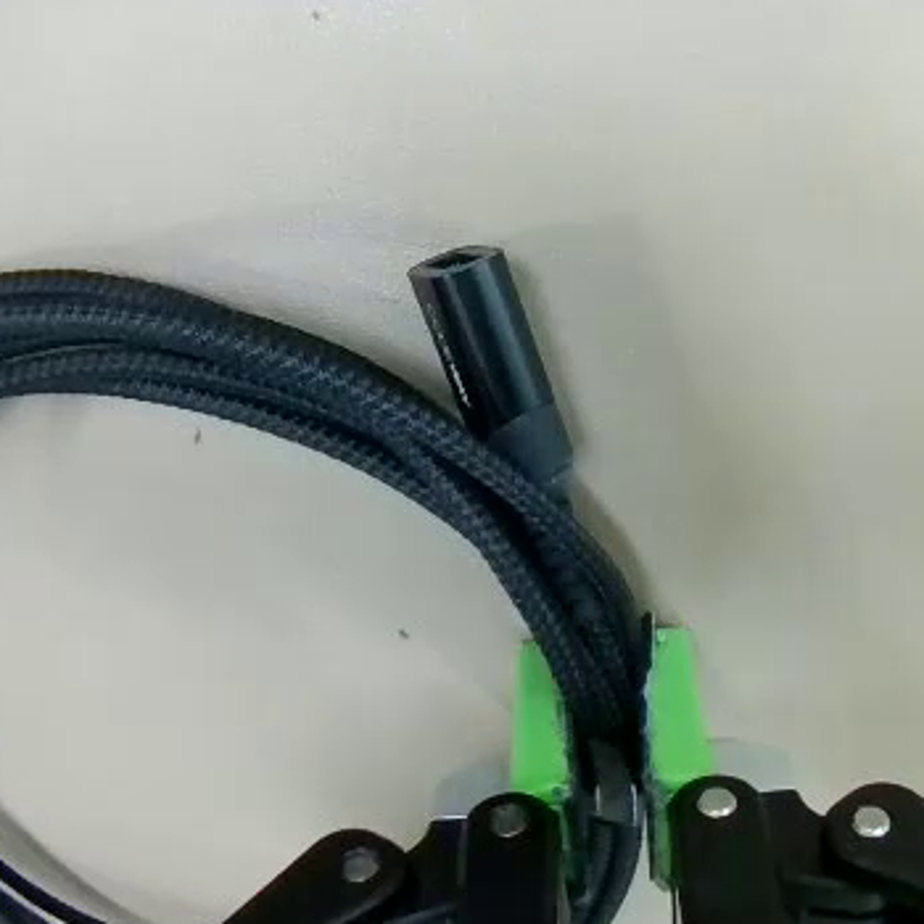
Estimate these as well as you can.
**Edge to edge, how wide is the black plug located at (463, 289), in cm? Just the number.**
1.2

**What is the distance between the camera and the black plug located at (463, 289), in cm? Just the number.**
12.1

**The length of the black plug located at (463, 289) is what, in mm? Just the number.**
32

